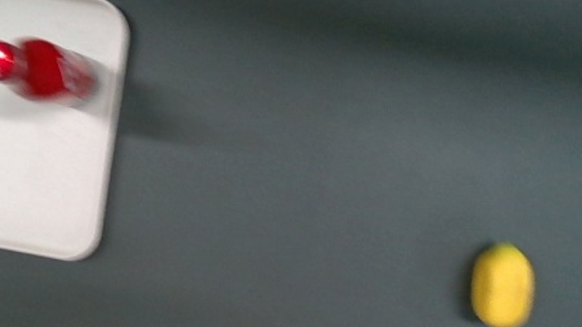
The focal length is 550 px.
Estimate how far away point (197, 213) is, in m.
0.57
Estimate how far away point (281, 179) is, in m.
0.56
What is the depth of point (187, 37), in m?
0.54
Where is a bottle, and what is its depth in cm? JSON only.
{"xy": [41, 70], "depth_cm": 42.1}
